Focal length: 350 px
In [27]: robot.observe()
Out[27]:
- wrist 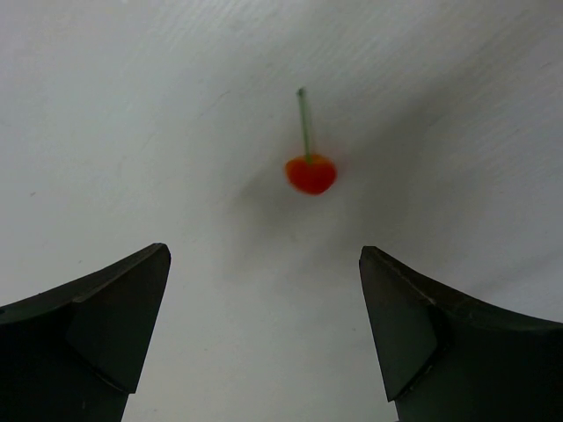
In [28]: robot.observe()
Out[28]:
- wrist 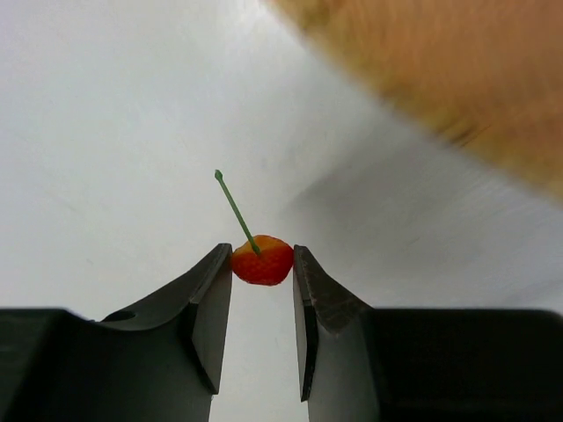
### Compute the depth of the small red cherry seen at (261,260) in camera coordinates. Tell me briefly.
It's roughly 5.4in from the lens.

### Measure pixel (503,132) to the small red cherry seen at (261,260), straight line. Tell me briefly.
My estimate is 4.1in.

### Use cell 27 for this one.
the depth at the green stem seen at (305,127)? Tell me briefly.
I'd estimate 6.8in.

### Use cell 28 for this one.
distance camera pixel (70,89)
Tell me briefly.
It's 8.3in away.

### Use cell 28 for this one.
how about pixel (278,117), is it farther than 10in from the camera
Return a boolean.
False

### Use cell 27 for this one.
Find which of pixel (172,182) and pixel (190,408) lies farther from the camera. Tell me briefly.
Pixel (190,408) is farther.

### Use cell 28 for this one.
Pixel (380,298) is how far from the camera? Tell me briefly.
It's roughly 9.2in from the lens.

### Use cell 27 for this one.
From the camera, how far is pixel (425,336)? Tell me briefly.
Pixel (425,336) sits about 3.3in away.

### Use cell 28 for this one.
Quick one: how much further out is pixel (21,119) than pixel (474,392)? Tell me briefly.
7.9in more distance.

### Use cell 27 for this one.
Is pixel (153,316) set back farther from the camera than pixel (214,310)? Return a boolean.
False

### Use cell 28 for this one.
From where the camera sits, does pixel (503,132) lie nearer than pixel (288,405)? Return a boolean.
True

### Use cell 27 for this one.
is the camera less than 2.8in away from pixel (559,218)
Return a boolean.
False

